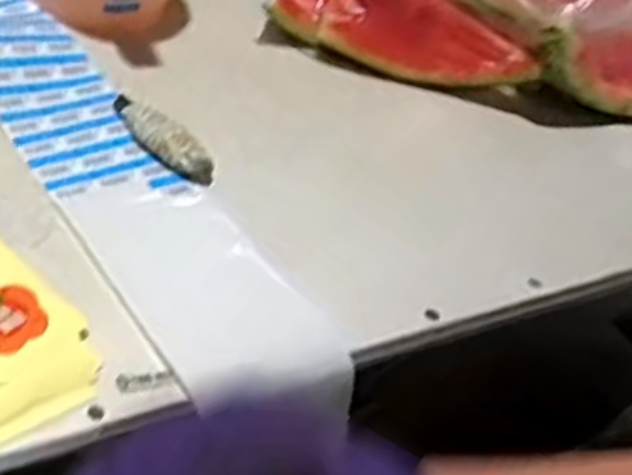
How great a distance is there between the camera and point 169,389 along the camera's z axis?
533 millimetres

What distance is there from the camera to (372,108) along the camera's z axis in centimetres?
81.9

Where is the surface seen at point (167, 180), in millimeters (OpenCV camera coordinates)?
(-109, -42, 664)

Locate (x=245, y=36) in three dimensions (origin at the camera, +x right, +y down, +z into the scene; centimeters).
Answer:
(-6.5, -18.3, 83.4)

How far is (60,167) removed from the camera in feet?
2.115

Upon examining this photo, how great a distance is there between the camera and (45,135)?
0.663 m

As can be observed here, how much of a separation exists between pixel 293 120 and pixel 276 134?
29mm

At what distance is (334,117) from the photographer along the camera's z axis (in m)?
0.801

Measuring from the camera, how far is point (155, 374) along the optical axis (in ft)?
1.781

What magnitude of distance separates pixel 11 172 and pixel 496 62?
16.52 inches

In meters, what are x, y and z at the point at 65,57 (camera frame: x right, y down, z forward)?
(-0.206, -0.149, 0.728)

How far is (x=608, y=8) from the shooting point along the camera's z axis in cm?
86.4

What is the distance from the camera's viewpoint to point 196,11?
83.2 cm

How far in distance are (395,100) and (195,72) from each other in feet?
0.578

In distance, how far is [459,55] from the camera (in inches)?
32.77
